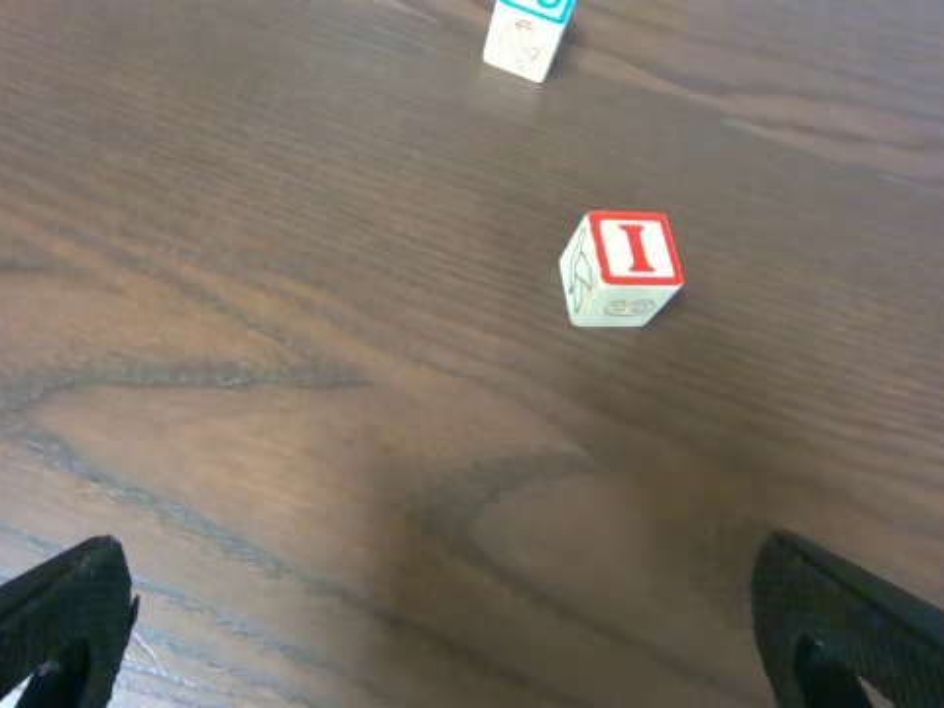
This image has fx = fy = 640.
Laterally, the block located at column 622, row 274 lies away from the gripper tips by 6 centimeters to the right.
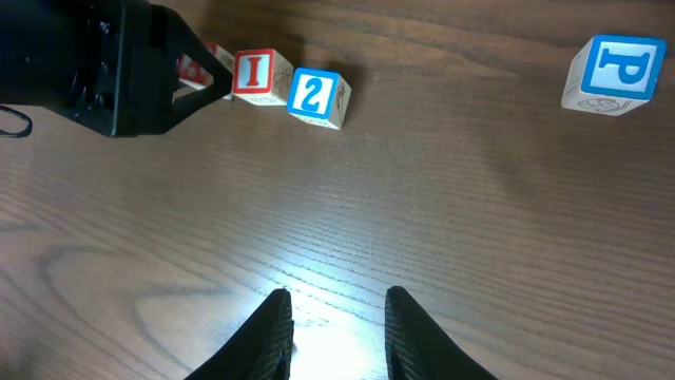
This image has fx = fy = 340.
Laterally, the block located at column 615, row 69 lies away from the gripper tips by 13 centimeters to the right.
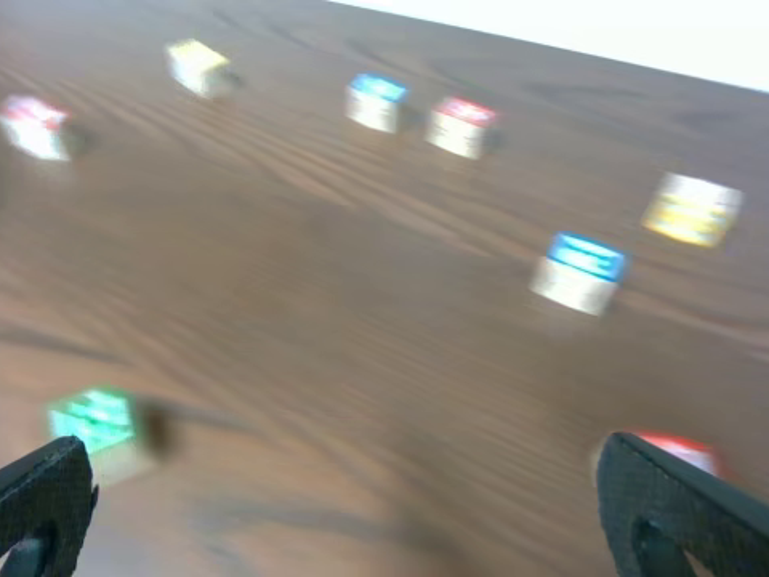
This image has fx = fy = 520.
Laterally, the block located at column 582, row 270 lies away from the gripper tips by 14 centimeters to the right.
